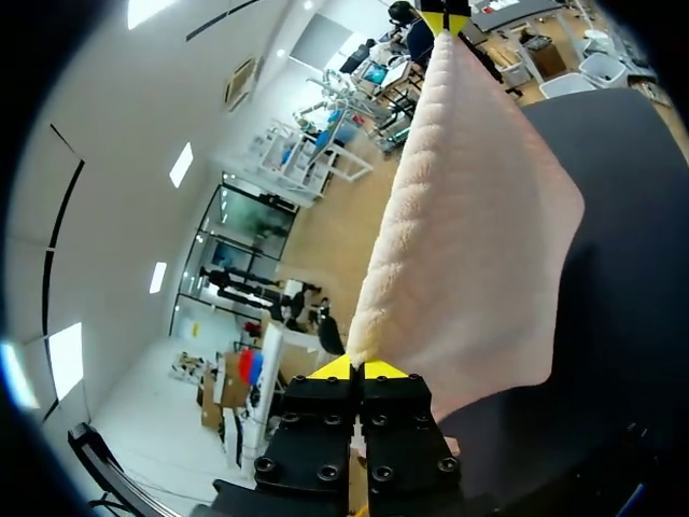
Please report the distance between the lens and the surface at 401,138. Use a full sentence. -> The camera sees the surface at 401,138 at a depth of 2.21 m.
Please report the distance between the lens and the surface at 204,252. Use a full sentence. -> The camera sees the surface at 204,252 at a depth of 3.99 m.
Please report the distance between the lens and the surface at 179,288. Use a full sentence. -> The camera sees the surface at 179,288 at a depth of 3.63 m.
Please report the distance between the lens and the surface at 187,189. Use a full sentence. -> The camera sees the surface at 187,189 at a depth of 2.78 m.
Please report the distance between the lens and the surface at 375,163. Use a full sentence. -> The camera sees the surface at 375,163 at a depth of 2.75 m.
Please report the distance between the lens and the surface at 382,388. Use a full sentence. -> The camera sees the surface at 382,388 at a depth of 0.08 m.
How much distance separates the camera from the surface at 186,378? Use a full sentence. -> The distance between the lens and the surface at 186,378 is 2.45 m.
